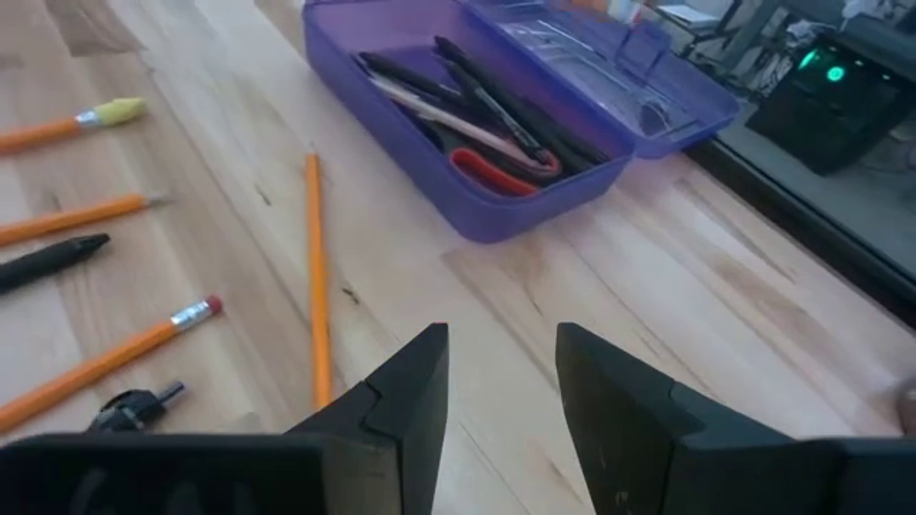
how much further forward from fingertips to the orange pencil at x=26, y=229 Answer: Measured along the approach axis, the fingertips are short of the orange pencil at x=26, y=229 by 9.4 cm.
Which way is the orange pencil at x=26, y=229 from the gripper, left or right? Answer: Horizontally, the orange pencil at x=26, y=229 is offset from the gripper to the left.
